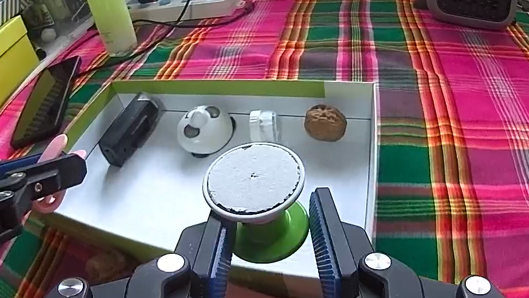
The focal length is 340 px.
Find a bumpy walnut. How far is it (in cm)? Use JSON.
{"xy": [325, 122], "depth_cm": 22.7}
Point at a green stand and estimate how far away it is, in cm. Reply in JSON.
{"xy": [272, 234], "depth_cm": 10.9}
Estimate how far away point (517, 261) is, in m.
0.142
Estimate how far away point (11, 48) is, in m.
0.418
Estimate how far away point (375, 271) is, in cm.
7.4
